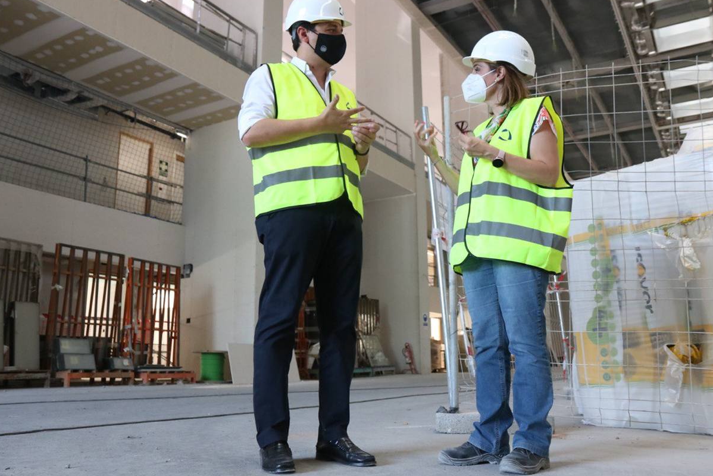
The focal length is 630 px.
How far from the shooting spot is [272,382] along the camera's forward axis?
1880 mm

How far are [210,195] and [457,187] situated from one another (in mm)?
8183

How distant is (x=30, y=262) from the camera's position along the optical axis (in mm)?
8163

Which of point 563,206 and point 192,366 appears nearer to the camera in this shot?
point 563,206

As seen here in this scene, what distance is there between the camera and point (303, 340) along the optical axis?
11530 mm

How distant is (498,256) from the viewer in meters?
1.96

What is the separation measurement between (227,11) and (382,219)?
588 centimetres

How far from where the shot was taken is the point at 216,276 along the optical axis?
9.88 m

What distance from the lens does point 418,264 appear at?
13.8m

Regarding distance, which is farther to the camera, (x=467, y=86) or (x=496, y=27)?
(x=496, y=27)

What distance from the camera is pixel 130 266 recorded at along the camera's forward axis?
9.26m

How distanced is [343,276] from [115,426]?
150 cm

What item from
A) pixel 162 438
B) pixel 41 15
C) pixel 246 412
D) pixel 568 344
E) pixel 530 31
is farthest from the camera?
pixel 530 31

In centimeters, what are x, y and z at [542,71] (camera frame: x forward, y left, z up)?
(1336, -400, 358)

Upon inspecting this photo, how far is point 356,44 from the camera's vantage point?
14325 mm

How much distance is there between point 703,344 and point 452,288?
119 centimetres

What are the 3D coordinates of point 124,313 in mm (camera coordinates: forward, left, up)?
(9188, 3381, -1091)

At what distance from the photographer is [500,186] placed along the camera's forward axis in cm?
203

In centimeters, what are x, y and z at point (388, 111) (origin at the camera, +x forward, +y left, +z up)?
(1402, -72, 285)

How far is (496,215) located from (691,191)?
1.57 meters

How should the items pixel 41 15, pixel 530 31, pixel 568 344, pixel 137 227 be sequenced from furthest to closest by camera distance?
pixel 530 31 > pixel 137 227 > pixel 41 15 > pixel 568 344

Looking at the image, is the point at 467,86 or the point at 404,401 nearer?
the point at 467,86

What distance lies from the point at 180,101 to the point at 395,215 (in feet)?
19.8
